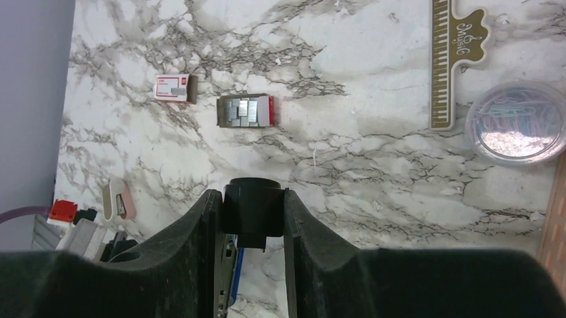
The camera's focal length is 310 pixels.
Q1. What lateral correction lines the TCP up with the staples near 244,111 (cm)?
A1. left by 1.9 cm

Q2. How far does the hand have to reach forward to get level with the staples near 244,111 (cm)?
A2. 19.9 cm

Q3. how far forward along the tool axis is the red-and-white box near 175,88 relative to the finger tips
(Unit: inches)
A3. 10.4 in

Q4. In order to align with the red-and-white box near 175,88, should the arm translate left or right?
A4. left

